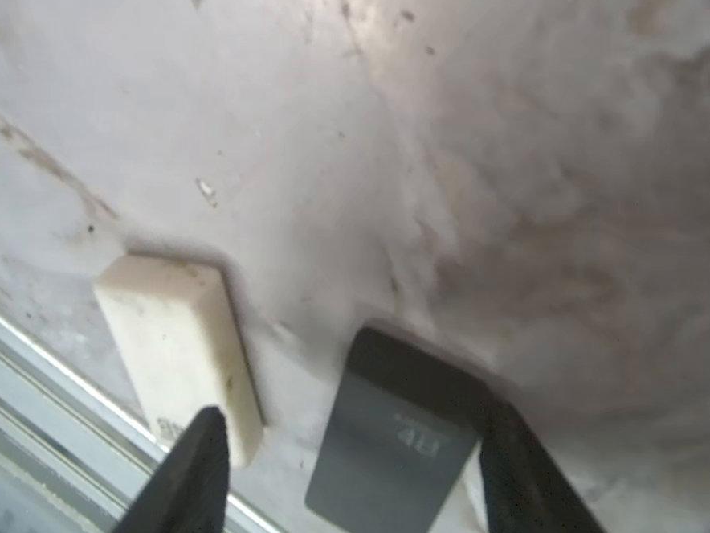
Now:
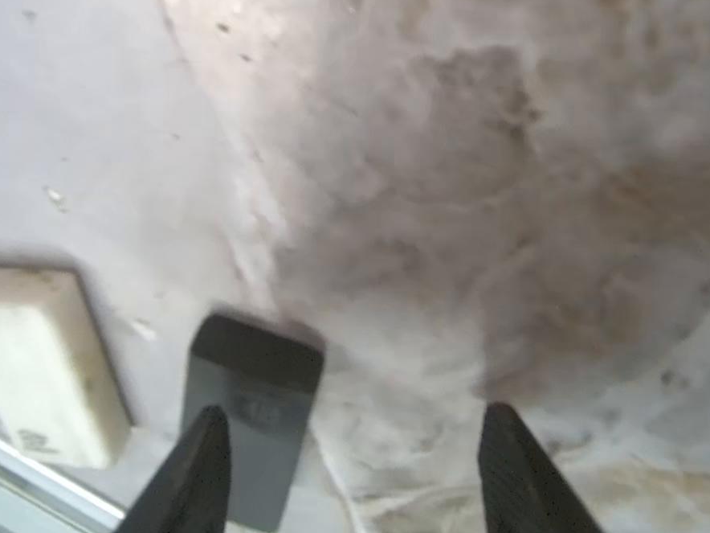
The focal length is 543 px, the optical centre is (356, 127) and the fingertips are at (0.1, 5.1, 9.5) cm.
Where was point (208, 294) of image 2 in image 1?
[359, 305]
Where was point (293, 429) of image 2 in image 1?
[449, 461]
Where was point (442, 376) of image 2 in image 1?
[624, 424]
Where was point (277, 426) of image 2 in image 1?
[433, 456]
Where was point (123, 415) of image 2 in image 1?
[257, 415]
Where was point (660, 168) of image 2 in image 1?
out of view
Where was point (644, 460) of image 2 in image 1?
out of view
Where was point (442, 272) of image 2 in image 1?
[645, 308]
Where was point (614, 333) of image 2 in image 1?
out of view
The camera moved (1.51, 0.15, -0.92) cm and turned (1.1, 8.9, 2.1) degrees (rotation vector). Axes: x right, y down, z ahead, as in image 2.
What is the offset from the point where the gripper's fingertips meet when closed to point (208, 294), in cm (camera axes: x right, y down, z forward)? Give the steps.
Same point in image 1: (359, 305)
Lens distortion: small
Without the rotation = (359, 305) rotated by (-1.1, -8.9, -2.1) degrees = (281, 320)
Shift in x = 281 − 208 = 73 px
Pixels from centre = 281 − 356 = -75 px
Depth = (focal length × move right − pixels from centre × move ahead) / shift = (543 × 1.51 − (-75) × (-0.92)) / 73 = (819.93 − 69) / 73 = 750.93 / 73 = 10.3 cm
Right of the camera ≈ -2.8 cm
Down from the camera ≈ 3.0 cm
From the fingertips = (right, down, depth) − fingertips = (-2.8, 3.0, 10.3) − (0.1, 5.1, 9.5) = (-2.9, -2.1, 0.8) cm
Between the fingers? no
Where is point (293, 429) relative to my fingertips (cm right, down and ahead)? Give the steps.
Same point in image 1: (449, 461)
Lens distortion: small
Without the rotation = (449, 461) rotated by (-1.1, -8.9, -2.1) degrees = (377, 468)
Shift in x = 377 − 293 = 84 px
Pixels from centre = 377 − 356 = 21 px
Depth = (focal length × move right − pixels from centre × move ahead) / shift = (543 × 1.51 − 21 × (-0.92)) / 84 = (819.93 − (-19.32)) / 84 = 839.25 / 84 = 10.0 cm
Right of the camera ≈ -1.2 cm
Down from the camera ≈ 5.2 cm
From the fingertips = (right, down, depth) − fingertips = (-1.2, 5.2, 10.0) − (0.1, 5.1, 9.5) = (-1.3, 0.1, 0.5) cm
Between the fingers? yes
